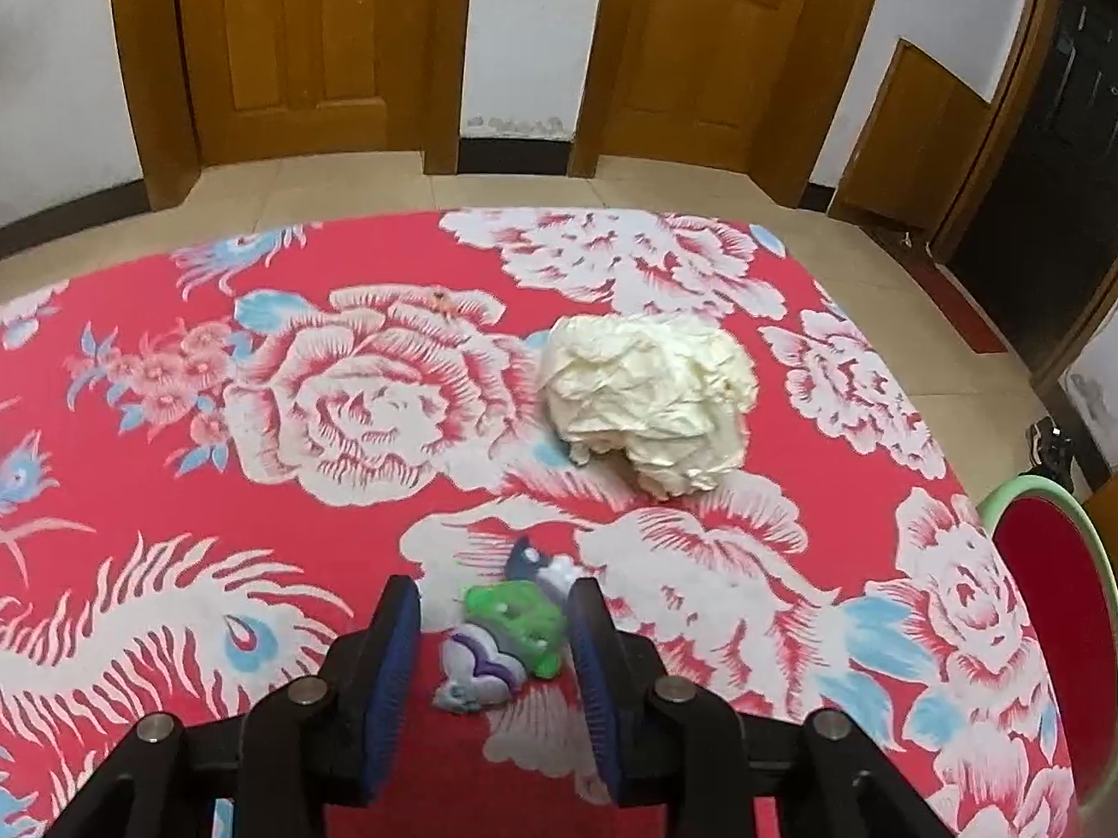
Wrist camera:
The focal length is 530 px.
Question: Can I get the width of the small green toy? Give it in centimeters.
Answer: 1.6 centimeters.

